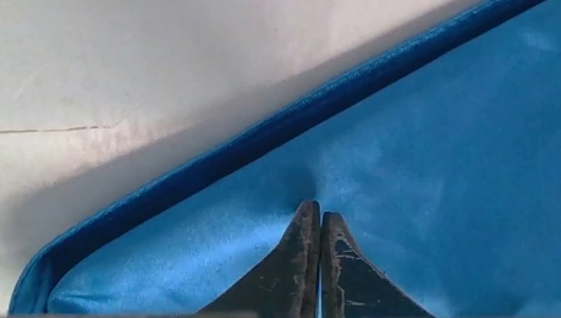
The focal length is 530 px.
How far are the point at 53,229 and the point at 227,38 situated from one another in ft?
0.24

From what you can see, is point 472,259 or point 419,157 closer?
point 419,157

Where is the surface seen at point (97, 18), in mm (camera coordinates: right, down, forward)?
(-42, -32, 125)

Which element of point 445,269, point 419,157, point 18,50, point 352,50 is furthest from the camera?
point 445,269

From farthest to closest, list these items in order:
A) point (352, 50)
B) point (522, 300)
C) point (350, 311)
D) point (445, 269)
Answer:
point (522, 300), point (445, 269), point (352, 50), point (350, 311)

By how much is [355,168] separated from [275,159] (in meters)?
0.03

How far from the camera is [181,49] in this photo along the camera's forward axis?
13.4cm

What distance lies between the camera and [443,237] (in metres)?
0.20

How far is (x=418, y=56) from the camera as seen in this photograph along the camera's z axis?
0.498 ft

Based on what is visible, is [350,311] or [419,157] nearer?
[350,311]

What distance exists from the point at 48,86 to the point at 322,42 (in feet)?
0.23

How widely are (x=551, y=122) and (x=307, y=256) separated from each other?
4.70 inches

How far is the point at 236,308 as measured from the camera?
8.0cm

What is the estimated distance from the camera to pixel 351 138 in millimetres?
158

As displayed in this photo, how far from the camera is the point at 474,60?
0.506 feet

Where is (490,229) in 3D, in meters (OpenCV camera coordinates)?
(0.083, 0.028, 0.200)

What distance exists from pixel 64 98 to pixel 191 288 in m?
0.07

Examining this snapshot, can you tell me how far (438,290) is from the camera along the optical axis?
8.31 inches

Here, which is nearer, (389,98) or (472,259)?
(389,98)

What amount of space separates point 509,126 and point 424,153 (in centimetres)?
3.2

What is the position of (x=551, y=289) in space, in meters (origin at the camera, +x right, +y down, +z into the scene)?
(0.124, 0.060, 0.229)

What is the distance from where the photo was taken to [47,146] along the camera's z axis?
0.14 metres

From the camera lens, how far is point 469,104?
0.536ft
